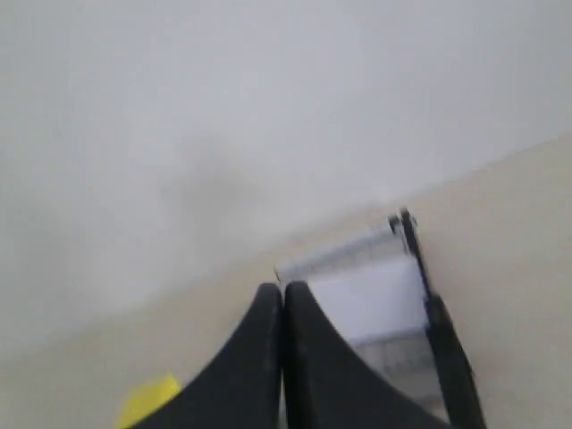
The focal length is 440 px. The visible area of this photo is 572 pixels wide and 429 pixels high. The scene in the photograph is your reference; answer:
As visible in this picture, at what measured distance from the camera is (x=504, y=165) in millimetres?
636

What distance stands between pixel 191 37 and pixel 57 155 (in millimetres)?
325

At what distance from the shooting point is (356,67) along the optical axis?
61.8 centimetres

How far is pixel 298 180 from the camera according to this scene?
707mm

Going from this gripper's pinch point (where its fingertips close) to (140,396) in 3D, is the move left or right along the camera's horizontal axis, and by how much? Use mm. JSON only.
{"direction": "left", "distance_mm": 154}

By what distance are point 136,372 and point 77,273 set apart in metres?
0.297

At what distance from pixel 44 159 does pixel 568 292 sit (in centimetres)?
77.8

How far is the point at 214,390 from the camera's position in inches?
2.73

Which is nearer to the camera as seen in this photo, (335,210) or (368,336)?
(368,336)

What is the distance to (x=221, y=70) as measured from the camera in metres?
0.651

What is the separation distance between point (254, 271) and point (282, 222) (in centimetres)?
9.5

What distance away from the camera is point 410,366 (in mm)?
358

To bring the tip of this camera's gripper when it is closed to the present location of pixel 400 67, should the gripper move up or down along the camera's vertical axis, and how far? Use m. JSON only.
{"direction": "up", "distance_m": 0.209}

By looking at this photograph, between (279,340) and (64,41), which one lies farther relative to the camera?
(64,41)

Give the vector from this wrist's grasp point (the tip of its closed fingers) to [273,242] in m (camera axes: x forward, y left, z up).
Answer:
(0.642, 0.020, -0.049)

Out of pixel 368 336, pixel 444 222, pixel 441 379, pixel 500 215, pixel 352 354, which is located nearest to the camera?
pixel 352 354

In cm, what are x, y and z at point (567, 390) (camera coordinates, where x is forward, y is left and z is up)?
(31.9, -20.4, -14.0)

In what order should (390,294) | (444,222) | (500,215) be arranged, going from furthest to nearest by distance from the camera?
(444,222), (500,215), (390,294)

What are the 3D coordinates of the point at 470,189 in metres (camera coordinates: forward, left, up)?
(0.623, -0.261, 0.010)

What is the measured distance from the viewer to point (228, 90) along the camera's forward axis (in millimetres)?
663

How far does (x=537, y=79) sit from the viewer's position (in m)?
0.588

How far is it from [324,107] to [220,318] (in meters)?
0.350

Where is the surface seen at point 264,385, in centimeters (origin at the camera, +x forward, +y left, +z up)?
(7.1, 0.3, -3.0)

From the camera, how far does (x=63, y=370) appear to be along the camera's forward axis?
781 mm

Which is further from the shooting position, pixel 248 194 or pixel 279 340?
pixel 248 194

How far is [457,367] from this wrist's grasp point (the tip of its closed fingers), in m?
0.230

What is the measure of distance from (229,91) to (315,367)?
62.2 cm
